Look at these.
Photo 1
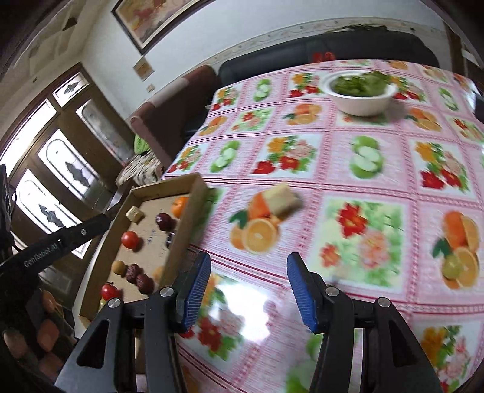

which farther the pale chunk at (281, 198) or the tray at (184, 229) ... The tray.
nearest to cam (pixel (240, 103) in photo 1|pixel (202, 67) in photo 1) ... Pixel (240, 103) in photo 1.
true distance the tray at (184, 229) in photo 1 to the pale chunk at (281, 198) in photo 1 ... 132 millimeters.
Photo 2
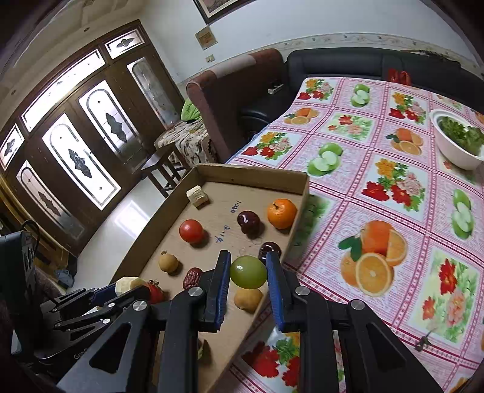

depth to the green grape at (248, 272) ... 112 millimeters.
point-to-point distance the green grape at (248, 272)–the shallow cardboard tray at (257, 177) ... 181 millimeters.
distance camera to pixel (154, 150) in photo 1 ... 1290 millimeters.
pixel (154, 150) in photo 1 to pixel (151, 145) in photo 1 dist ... 46 millimeters.
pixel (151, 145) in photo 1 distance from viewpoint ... 1259 millimeters.
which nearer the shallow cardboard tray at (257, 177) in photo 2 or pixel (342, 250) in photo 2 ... Pixel (342, 250) in photo 2.
